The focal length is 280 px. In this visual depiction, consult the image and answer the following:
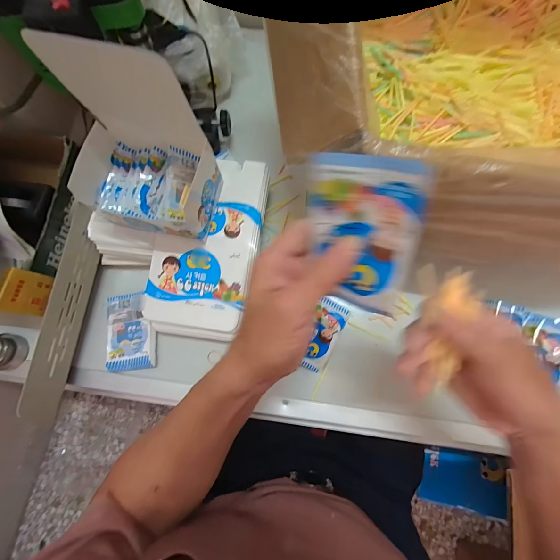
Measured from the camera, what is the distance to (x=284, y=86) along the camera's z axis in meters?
0.301

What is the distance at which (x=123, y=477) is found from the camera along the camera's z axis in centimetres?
24.3

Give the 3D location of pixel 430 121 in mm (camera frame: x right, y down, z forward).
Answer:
(188, -196, 344)

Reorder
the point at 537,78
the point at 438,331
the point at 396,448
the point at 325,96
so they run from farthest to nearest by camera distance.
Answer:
1. the point at 396,448
2. the point at 537,78
3. the point at 325,96
4. the point at 438,331

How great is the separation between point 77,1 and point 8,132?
28.1 cm

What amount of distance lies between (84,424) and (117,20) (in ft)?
3.686

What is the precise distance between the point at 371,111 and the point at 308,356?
0.976 ft

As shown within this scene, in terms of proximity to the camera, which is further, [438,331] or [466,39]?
[466,39]

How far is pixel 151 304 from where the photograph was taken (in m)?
0.395

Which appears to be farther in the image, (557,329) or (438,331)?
(557,329)

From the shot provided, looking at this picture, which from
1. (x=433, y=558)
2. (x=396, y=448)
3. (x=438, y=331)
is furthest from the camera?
(x=433, y=558)

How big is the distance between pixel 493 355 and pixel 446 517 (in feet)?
3.542

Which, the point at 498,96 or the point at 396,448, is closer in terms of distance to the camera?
the point at 498,96

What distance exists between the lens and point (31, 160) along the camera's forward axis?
499 millimetres

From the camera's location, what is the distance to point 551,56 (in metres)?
0.334

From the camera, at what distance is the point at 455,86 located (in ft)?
1.144

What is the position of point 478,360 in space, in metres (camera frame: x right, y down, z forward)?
(0.154, 0.063, 0.209)

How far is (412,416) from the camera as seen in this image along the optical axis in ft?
1.265

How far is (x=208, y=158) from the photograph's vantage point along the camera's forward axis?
0.348 m

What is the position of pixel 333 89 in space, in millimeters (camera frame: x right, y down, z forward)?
(47, -165, 243)

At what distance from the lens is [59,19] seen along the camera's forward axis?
28.8 centimetres

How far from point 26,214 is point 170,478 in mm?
401

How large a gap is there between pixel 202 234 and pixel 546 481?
423 millimetres
